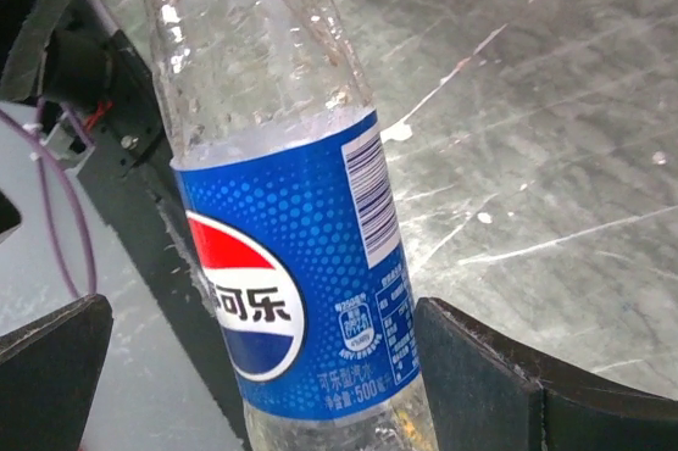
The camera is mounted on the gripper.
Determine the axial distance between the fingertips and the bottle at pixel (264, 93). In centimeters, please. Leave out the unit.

1.9

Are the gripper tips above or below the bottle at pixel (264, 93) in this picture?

below

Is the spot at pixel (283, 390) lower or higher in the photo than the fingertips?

lower

